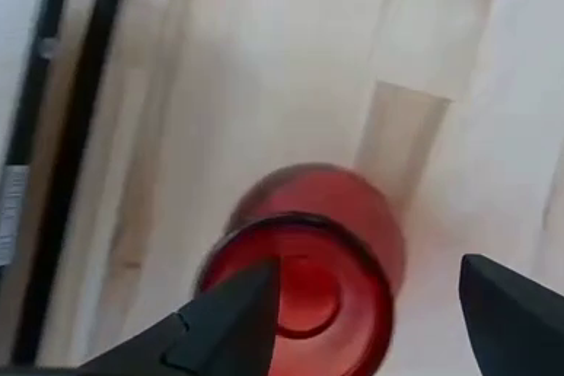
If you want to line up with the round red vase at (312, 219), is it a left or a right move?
Left.

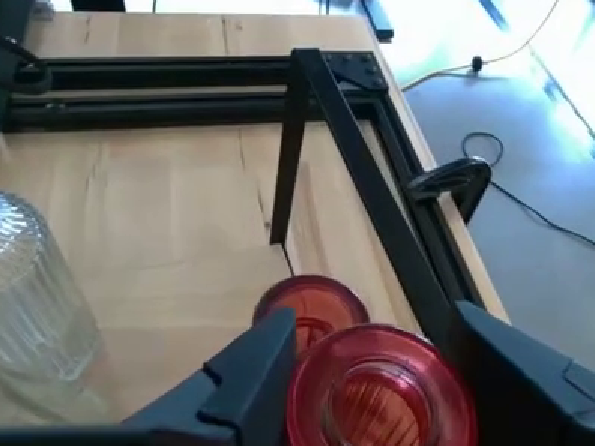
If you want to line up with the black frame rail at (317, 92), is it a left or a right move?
Left.

